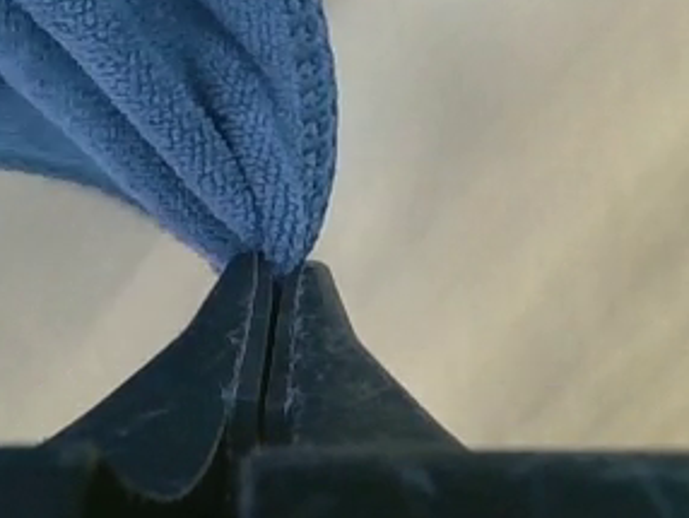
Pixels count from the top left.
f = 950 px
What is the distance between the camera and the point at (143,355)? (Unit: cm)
21.2 centimeters.
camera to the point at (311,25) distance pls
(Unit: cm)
15.4 centimeters.
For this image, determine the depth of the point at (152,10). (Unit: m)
0.149 meters.
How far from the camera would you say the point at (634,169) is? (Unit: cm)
19.9 centimeters.
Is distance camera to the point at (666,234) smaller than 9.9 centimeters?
No.
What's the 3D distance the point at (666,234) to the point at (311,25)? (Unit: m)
0.101 meters.
